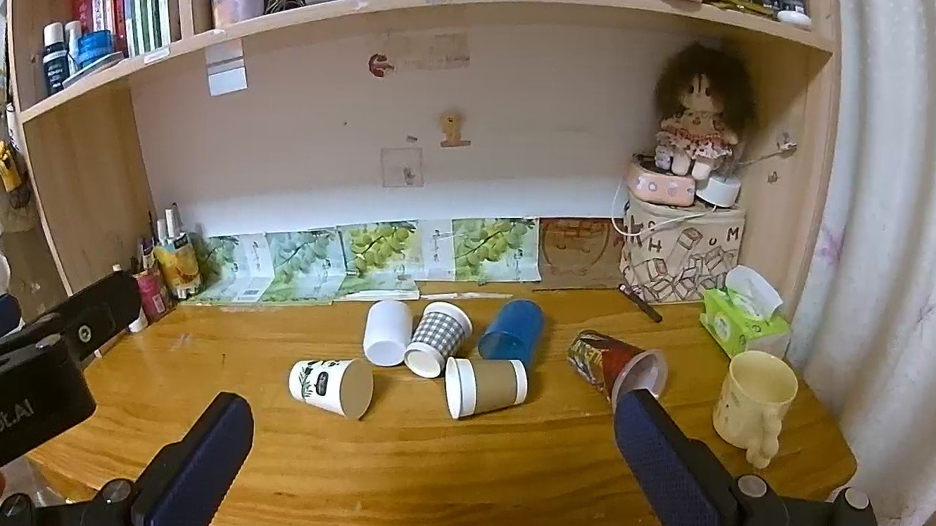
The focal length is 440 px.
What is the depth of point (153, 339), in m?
0.66
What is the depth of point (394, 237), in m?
0.79
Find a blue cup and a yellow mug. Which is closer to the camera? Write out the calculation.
Blue cup: pixel (512, 335), depth ≈ 54.4 cm
Yellow mug: pixel (747, 399), depth ≈ 34.9 cm
Compare the depths: 34.9 < 54.4
Closer to the camera: yellow mug
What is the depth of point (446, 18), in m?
0.61
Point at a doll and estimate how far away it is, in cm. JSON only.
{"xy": [704, 94], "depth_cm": 53.5}
